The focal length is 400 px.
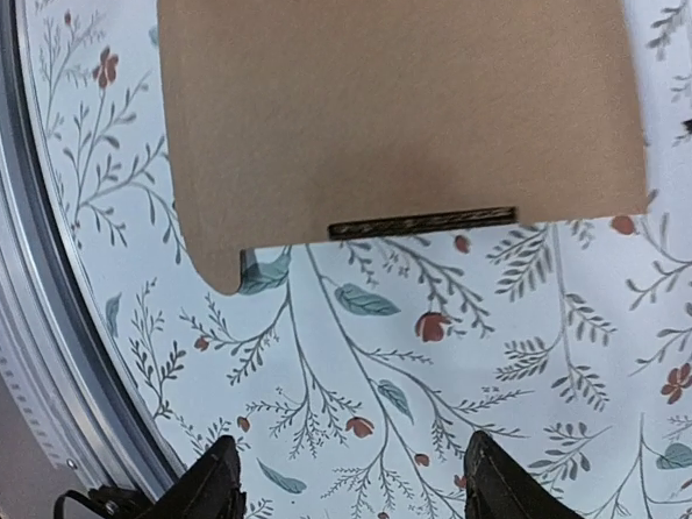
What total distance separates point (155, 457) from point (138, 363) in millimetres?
86

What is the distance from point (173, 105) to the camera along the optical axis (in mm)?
142

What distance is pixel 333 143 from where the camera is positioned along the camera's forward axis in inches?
5.16

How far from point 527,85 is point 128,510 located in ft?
1.110

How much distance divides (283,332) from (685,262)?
16.2cm

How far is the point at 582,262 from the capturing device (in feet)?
0.403

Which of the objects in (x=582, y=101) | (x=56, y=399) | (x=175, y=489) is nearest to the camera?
(x=175, y=489)

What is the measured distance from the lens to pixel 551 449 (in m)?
0.143

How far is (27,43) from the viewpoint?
153 millimetres

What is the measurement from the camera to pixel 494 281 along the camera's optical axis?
0.433ft

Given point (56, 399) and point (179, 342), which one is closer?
point (179, 342)

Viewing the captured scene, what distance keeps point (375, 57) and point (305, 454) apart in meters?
0.169

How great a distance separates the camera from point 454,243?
0.434 feet

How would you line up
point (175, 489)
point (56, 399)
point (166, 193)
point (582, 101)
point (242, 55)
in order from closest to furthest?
1. point (175, 489)
2. point (582, 101)
3. point (242, 55)
4. point (166, 193)
5. point (56, 399)

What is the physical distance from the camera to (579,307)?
0.127 m

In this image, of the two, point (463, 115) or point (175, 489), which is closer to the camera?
point (175, 489)

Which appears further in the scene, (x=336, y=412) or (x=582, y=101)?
(x=336, y=412)

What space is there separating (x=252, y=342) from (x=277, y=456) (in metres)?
0.063

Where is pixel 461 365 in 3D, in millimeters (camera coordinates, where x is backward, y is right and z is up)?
(-143, 44, -40)

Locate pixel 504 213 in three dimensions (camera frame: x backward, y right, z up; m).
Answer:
(-0.124, 0.052, 0.015)

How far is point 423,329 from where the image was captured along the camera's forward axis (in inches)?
5.61

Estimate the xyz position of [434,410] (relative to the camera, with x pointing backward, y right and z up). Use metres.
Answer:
(-0.150, 0.036, -0.061)

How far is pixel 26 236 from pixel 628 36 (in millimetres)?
311
